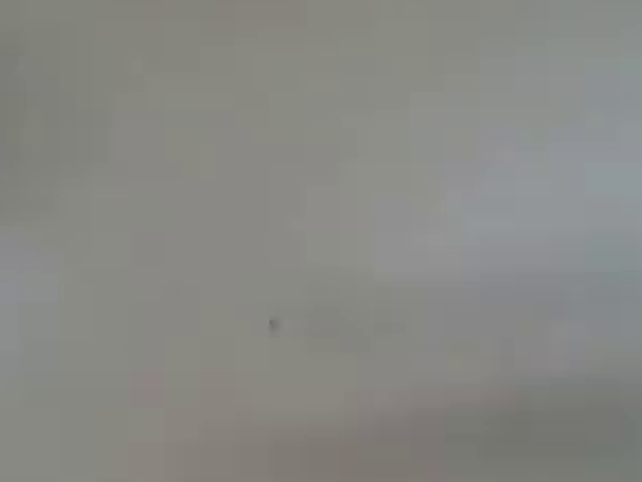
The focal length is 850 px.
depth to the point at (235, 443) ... 0.430 metres.
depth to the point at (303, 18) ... 0.455 metres.
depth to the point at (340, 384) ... 0.443 metres.
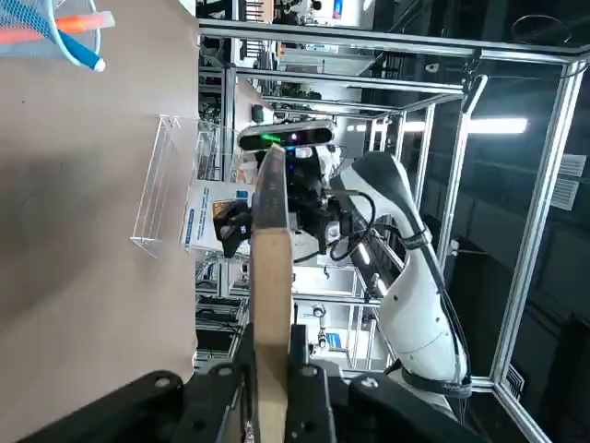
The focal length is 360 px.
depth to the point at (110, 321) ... 0.687 metres.
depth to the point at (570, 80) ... 1.051 metres.
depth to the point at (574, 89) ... 1.058 metres.
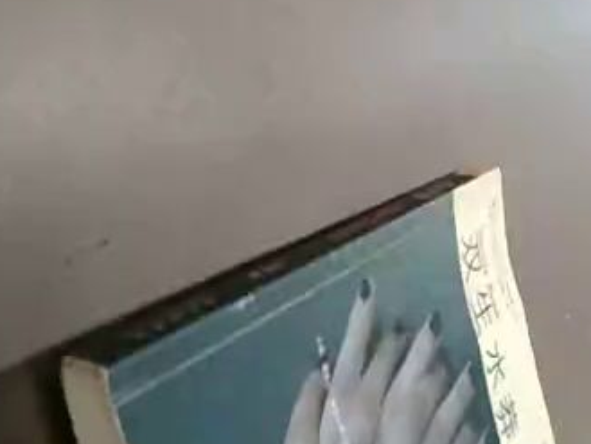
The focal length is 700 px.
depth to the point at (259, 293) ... 0.162 metres.
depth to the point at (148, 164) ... 0.177 metres.
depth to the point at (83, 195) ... 0.163 metres.
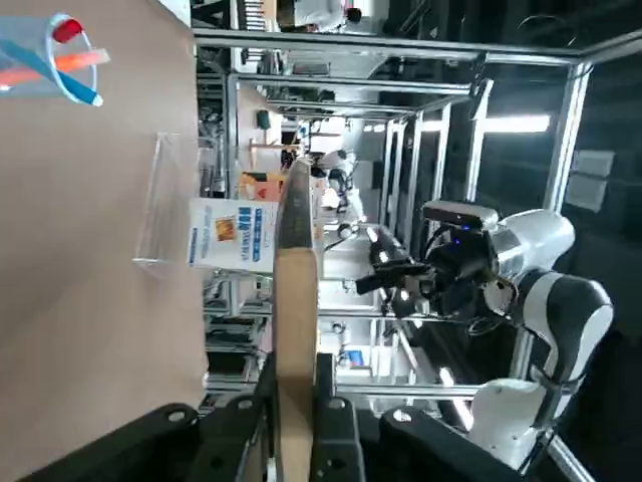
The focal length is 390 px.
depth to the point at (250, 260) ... 0.904 metres.
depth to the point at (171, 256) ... 1.029 metres.
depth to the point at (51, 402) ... 0.562 metres.
